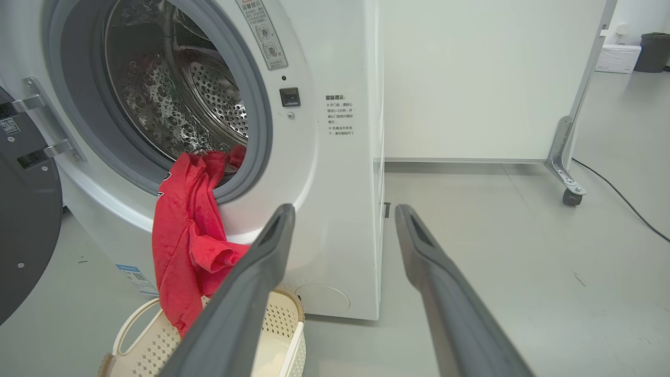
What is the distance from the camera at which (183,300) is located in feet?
1.284

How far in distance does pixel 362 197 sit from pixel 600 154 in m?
1.159

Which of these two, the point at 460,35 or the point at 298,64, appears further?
the point at 460,35

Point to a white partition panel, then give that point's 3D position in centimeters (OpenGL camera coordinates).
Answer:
[471, 78], at (39.2, 36.9, -71.7)

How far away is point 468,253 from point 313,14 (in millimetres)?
601

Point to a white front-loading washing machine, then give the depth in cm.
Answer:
[340, 173], 30.5 cm

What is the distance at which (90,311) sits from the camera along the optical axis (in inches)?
23.01

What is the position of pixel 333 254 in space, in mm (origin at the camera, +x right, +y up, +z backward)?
(0, -71, -393)

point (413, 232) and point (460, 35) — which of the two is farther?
point (460, 35)

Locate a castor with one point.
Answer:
(570,197)

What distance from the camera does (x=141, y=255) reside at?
1.559 feet

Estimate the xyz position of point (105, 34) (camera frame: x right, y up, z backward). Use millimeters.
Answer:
(-319, 244, -342)

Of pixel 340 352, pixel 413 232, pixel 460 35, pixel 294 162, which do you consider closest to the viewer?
pixel 413 232

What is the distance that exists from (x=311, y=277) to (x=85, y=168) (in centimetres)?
40.0

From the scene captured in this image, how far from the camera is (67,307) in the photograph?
0.605 m

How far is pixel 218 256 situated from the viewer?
0.340 meters

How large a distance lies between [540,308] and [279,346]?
0.510 m

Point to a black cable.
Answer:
(632, 207)

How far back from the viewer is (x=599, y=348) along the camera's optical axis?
0.409m

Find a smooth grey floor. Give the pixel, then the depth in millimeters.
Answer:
[497, 262], 587 millimeters

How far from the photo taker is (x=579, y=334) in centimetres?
43.4

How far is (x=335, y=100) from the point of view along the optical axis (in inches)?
10.08
